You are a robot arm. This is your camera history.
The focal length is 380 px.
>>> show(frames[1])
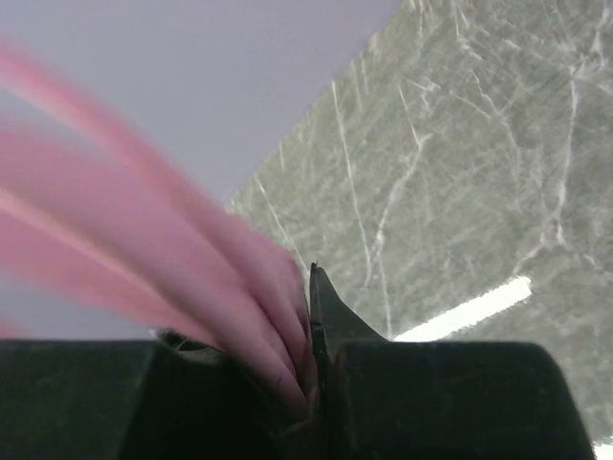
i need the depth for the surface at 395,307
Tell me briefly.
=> Close to 0.497 m.
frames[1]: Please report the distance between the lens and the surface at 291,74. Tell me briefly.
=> Somewhere near 0.582 m.
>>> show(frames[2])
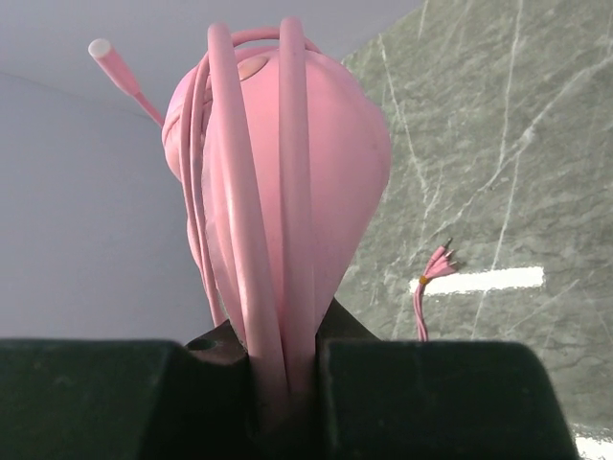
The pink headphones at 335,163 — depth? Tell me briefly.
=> Somewhere near 0.087 m.
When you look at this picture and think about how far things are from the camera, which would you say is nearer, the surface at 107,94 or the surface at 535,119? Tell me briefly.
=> The surface at 535,119, I think.
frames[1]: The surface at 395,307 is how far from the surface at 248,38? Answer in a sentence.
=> The distance is about 0.411 m.
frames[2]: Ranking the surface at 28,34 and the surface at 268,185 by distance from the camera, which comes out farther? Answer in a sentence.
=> The surface at 28,34 is deeper.
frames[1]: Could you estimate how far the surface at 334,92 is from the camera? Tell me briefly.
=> About 0.608 m.
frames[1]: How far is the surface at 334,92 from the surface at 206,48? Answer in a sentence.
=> That's roughly 0.209 m.
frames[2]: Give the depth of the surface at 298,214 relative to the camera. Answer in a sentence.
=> The camera is 0.071 m from the surface at 298,214.
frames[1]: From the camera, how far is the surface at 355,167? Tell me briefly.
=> Roughly 0.564 m from the viewpoint.
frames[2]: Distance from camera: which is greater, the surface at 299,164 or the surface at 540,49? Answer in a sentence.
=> That's the surface at 540,49.
